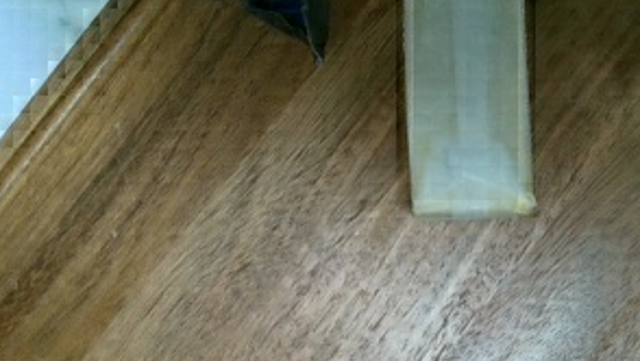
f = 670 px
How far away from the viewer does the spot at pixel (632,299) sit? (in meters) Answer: 0.19
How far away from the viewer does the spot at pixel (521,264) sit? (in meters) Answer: 0.20
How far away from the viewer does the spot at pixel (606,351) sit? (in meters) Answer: 0.19
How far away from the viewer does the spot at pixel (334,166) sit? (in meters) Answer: 0.21
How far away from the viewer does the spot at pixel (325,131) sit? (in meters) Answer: 0.21
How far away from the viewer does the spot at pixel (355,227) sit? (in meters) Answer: 0.20
